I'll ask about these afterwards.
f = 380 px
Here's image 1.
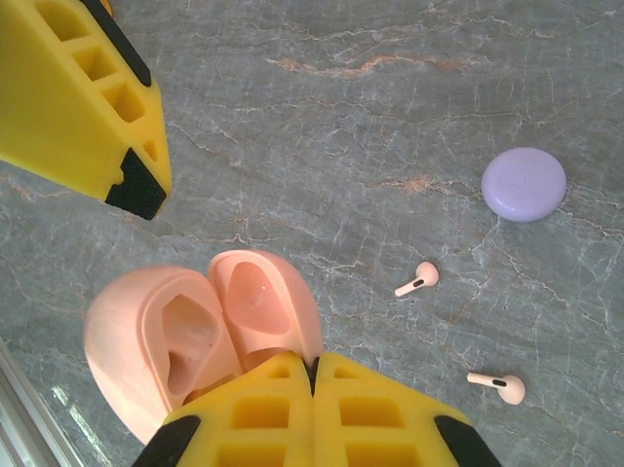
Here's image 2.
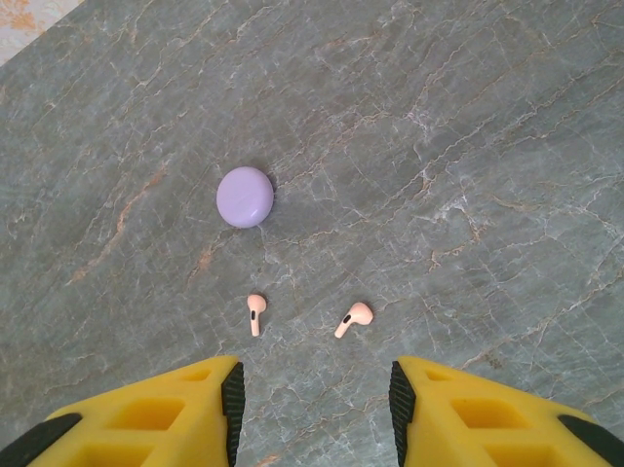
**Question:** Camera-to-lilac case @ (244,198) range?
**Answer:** I'd say 0.298 m.

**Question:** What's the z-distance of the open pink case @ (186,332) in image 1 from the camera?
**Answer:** About 0.082 m from the camera.

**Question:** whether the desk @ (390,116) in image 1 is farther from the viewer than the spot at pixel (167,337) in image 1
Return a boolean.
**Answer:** True

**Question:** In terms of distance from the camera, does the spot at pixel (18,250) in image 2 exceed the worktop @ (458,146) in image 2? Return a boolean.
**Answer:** True

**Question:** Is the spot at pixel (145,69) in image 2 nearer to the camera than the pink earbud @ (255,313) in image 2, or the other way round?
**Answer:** Should be the pink earbud @ (255,313) in image 2.

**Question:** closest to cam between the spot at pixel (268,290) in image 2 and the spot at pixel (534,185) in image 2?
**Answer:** The spot at pixel (534,185) in image 2 is the nearer one.

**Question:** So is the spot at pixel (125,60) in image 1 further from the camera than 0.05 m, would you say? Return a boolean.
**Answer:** True

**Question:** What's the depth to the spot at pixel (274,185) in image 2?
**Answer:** Around 0.313 m.

